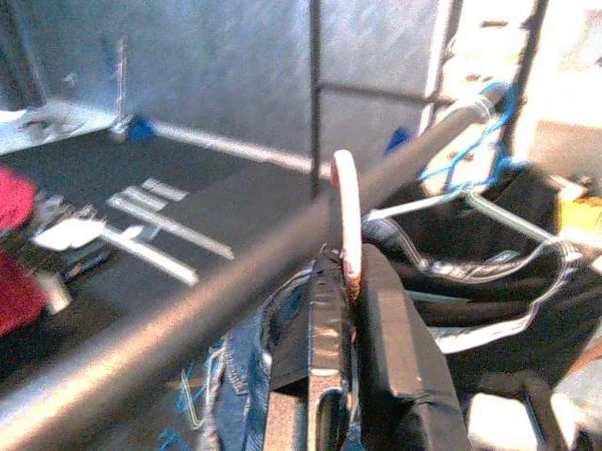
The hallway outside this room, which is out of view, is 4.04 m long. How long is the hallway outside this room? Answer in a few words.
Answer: 4.04 m long
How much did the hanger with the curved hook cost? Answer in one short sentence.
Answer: I can't tell its price from the photo.
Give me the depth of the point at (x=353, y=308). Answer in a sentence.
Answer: Looking through the camera, the point at (x=353, y=308) is about 8 cm away.
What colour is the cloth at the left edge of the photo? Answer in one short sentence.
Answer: The cloth at the left edge is red.
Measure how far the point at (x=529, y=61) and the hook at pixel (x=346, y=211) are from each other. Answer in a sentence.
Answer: Measured point to point, the point at (x=529, y=61) and the hook at pixel (x=346, y=211) are 62 cm apart.
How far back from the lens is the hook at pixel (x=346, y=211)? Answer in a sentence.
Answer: From the lens, the hook at pixel (x=346, y=211) is about 9 cm away.
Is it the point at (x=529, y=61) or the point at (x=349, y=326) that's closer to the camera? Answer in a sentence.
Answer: Looking at the point at (x=529, y=61) and the point at (x=349, y=326), what sits nearer the lens is the point at (x=349, y=326).
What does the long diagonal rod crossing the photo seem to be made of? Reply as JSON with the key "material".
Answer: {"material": "metal"}
